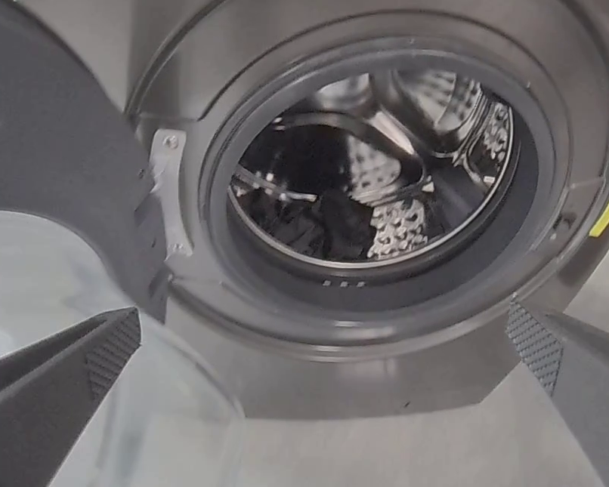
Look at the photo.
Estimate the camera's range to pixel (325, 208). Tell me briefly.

Close to 59cm.

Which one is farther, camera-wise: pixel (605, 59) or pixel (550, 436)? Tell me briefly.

Looks like pixel (550, 436).

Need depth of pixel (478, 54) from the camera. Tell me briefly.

About 23cm from the camera.

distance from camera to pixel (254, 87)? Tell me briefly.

Depth: 25cm.

